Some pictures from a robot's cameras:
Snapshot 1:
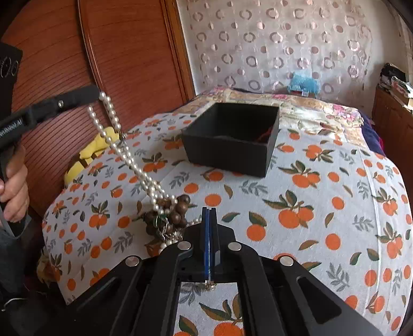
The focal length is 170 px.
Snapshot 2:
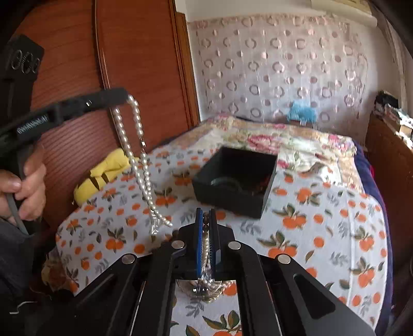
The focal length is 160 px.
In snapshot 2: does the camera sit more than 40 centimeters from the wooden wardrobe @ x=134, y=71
Yes.
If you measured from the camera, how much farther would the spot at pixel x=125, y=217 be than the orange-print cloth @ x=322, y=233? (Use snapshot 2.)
9.5 centimeters.
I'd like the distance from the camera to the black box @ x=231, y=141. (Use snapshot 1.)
20.3 centimeters.
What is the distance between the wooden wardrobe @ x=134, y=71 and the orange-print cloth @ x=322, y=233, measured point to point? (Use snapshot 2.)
118.0 centimeters.
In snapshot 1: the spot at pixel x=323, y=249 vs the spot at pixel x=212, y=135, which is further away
The spot at pixel x=212, y=135.
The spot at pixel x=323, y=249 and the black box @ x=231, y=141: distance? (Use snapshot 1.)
16.9 centimeters.
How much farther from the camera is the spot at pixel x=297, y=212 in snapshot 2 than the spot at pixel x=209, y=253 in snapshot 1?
16.3 centimeters.
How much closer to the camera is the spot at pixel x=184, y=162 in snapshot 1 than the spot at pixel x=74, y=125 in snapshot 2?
33.4 centimeters.
